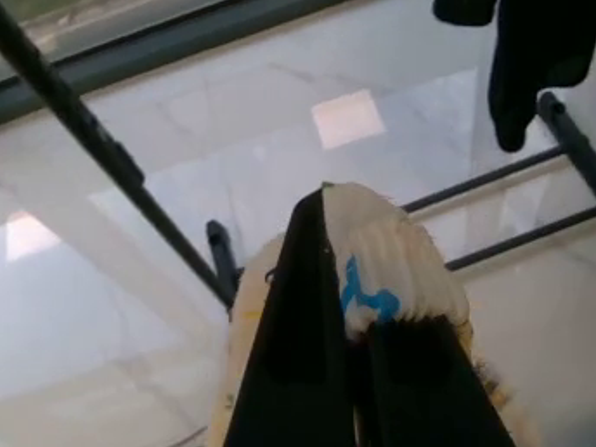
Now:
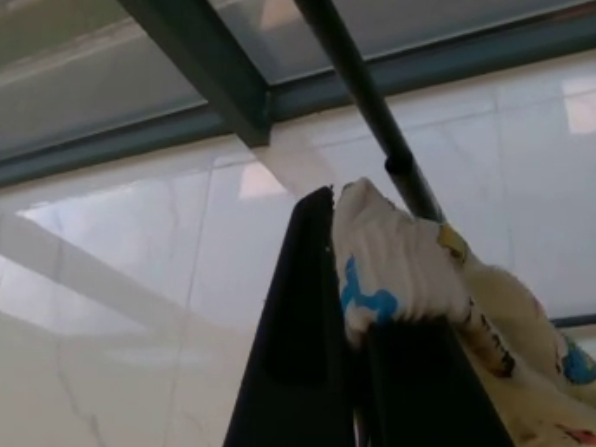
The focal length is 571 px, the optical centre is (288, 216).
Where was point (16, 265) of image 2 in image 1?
out of view
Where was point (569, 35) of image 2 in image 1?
[258, 13]
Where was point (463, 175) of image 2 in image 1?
[183, 147]
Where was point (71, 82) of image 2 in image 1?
out of view
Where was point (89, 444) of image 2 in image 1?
out of view
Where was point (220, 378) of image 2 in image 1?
out of view
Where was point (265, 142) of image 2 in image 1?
out of view
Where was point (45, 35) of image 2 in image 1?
out of view
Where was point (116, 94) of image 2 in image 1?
out of view
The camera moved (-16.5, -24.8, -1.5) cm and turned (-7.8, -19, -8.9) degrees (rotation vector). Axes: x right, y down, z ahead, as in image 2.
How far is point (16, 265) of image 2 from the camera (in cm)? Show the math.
Same point in image 1: out of view, so can't triangulate
Estimated depth ≈ 180.4 cm
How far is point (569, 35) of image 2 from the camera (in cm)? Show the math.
Same point in image 1: (258, 13)
Lens distortion: small
Without the rotation = (258, 13) rotated by (7.8, 19, 8.9) degrees = (498, -80)
Disparity in y = -80 - 35 = -115 px
Pixels from centre = -80 - 216 = -296 px
Depth = (focal length × move down - pixels from centre × move ahead) / disparity = (571 × (-24.8) - (-296) × (-1.5)) / (-115) = (-14160.8 - 444) / (-115) = -14604.8 / (-115) = 127.0 cm
